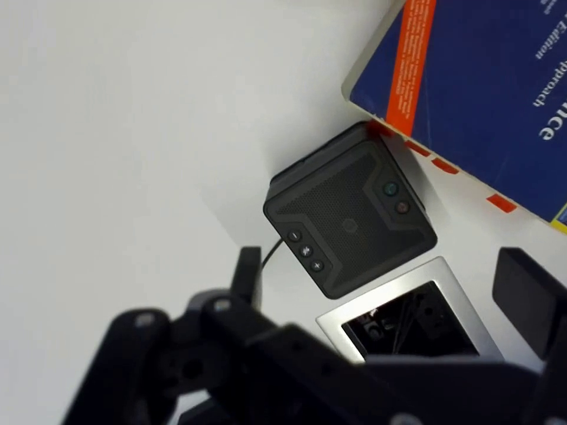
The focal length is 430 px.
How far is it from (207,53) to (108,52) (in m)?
0.095

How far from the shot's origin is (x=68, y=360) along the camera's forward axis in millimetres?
564

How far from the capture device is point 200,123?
17.00 inches

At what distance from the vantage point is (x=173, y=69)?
0.416 meters

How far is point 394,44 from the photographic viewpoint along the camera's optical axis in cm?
35.8

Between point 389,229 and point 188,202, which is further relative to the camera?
point 188,202

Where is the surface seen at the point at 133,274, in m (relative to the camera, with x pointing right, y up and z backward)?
(-0.172, -0.072, -0.505)

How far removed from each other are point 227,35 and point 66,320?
1.285 ft

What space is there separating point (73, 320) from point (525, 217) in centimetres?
53.0

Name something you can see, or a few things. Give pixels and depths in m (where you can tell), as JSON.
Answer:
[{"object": "blue book", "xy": [505, 88], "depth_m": 0.360}, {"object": "metal-framed cable well", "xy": [385, 296]}, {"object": "bench", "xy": [91, 147], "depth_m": 0.453}]

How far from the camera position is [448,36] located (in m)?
0.353

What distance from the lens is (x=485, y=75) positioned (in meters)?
0.359

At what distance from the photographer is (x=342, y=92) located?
40.4 centimetres

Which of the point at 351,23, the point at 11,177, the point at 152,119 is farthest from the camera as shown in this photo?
the point at 11,177

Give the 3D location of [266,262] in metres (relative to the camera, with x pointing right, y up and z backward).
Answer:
(-0.019, -0.056, -0.483)

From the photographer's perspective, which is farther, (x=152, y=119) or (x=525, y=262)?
(x=152, y=119)

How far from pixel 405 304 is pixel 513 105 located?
23.8 centimetres

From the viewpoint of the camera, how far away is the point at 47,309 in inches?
21.13
